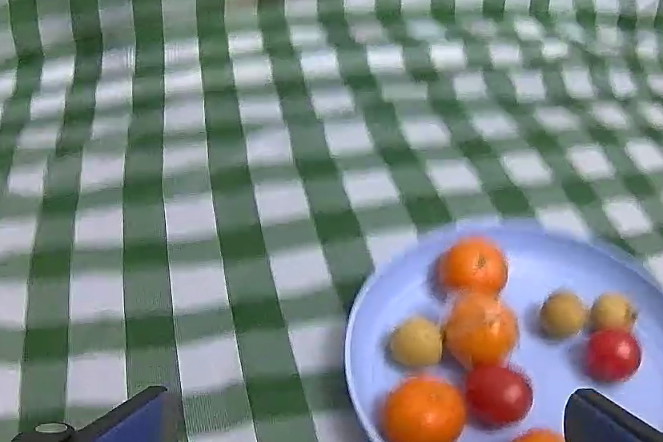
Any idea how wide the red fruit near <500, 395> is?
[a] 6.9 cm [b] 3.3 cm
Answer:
[b]
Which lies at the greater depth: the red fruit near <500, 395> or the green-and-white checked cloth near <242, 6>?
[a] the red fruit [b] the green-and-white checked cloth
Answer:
[b]
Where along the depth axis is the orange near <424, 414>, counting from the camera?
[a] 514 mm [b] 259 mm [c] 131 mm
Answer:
[b]
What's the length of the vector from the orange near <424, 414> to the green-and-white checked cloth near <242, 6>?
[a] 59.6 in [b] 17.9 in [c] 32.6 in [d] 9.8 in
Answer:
[b]
